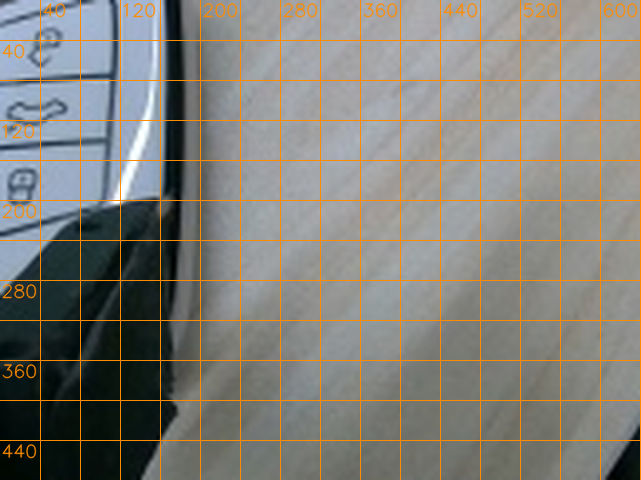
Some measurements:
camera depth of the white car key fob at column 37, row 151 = 11.8 centimeters.
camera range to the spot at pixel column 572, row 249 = 12.8 centimeters.
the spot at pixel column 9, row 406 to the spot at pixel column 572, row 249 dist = 8.8 centimeters.
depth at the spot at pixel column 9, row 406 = 6.6 centimeters.
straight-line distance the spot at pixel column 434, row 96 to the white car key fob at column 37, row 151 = 6.1 centimeters.
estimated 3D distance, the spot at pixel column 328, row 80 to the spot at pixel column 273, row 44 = 1.1 centimeters.
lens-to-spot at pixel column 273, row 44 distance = 14.0 centimeters.
